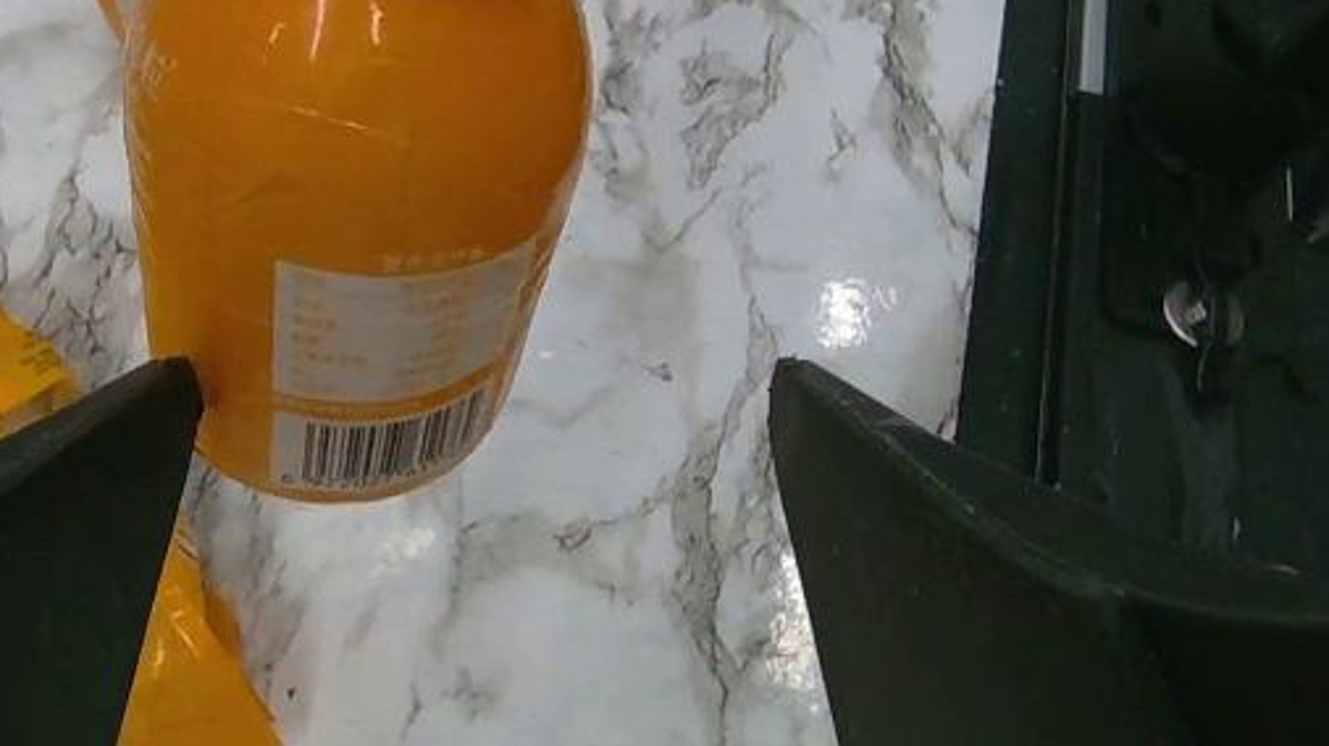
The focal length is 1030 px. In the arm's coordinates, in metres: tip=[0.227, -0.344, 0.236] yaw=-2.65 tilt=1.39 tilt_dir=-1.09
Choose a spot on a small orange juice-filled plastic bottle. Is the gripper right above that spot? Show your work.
Small orange juice-filled plastic bottle: pixel (361, 59)
Spot straight below the gripper: (477, 386)
Error right in the picture ~ -0.012 m
Error up in the picture ~ 0.018 m
Picture right, in the arm's axes = (cos(yaw), sin(yaw)) = (cos(-2.65), sin(-2.65)) = (-0.882, -0.472)
Picture up, in the arm's axes = (-sin(yaw), cos(yaw)) = (0.472, -0.882)
Move = error right * picture right + error up * picture up = -0.012 * (-0.882, -0.472) + 0.018 * (0.472, -0.882) = (0.019, -0.010) m
Target = tip + move = (0.227, -0.344) + (0.019, -0.010) = (0.246, -0.354) m
Distance to move = sqrt(0.019**2 + (-0.010)**2) = 0.021 m
Lined up (within 0.02 m)? 0.021 >= 0.02, so no
